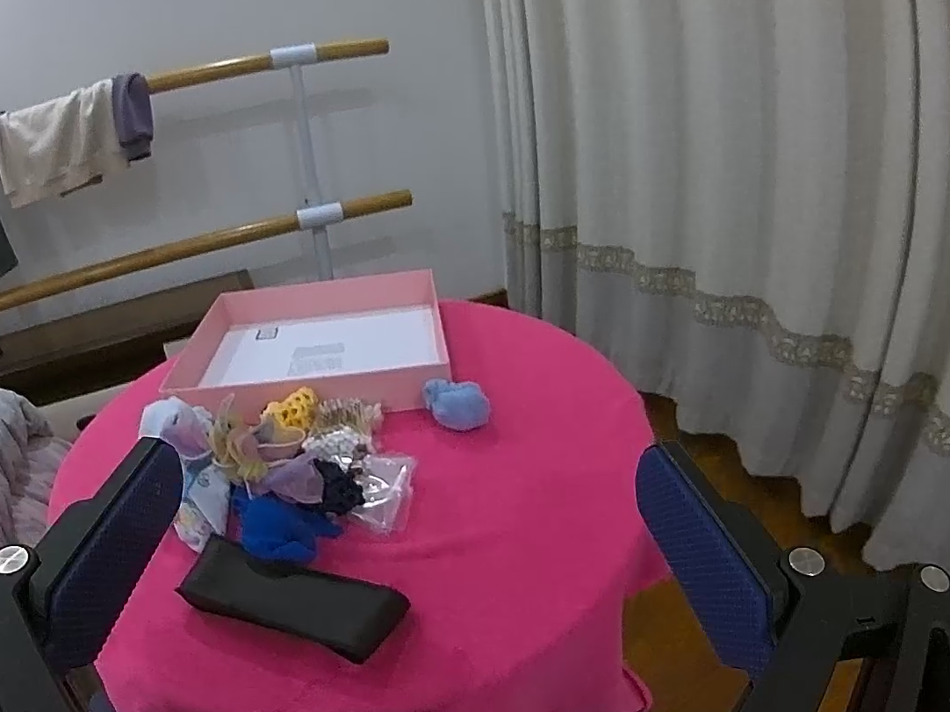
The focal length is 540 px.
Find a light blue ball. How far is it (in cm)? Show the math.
Pixel: (456, 406)
Endpoints: (424, 405), (489, 405)
Size in the image = 489 − 424 = 65 px
True size ≈ 5.7 cm
Distance = focal length × true size ÷ size in the image = 540 × 5.7 ÷ 65 = 47.4 cm
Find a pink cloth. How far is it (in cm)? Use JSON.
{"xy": [500, 557], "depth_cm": 33.9}
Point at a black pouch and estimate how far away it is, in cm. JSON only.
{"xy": [292, 602], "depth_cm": 28.0}
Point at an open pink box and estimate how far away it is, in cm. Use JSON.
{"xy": [323, 310], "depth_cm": 72.7}
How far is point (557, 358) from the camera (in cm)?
57.1
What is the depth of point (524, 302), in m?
2.018
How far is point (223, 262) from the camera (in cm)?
179.9
